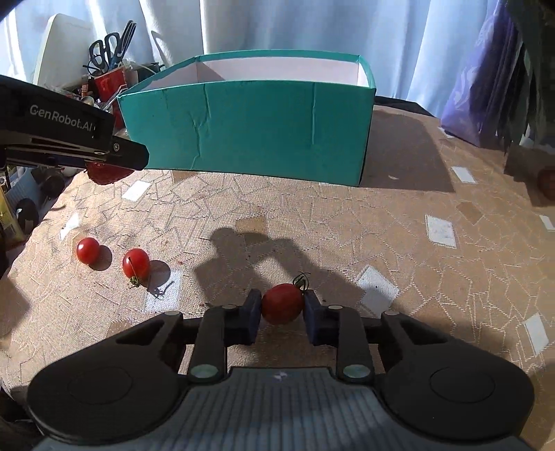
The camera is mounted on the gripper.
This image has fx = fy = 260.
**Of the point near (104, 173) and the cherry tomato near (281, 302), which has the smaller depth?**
cherry tomato

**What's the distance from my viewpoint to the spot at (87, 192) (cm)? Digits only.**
28.9

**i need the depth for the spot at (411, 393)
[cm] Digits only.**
4.5

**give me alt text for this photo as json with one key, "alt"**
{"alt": "a black gripper closing around a small red tomato on a patterned table, with more tomatoes and a teal box nearby"}

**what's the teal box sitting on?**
it's sitting on a table with a brown patterned surface.

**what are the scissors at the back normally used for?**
they're normally used for cutting things like paper or string.

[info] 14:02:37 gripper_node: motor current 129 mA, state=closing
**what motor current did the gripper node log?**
129 mA

